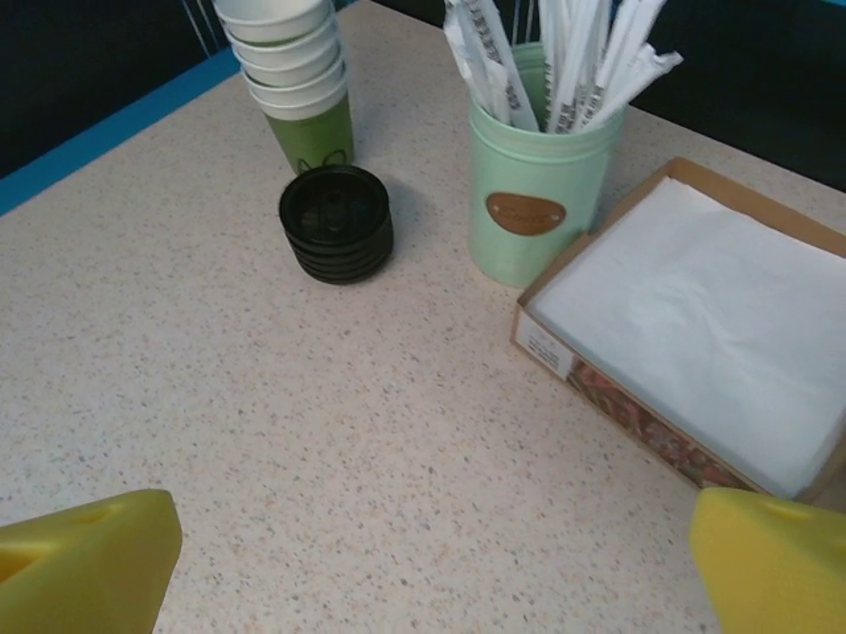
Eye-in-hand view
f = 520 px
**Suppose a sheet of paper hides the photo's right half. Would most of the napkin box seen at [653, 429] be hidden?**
Yes.

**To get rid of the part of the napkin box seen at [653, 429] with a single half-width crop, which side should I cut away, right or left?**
Right.

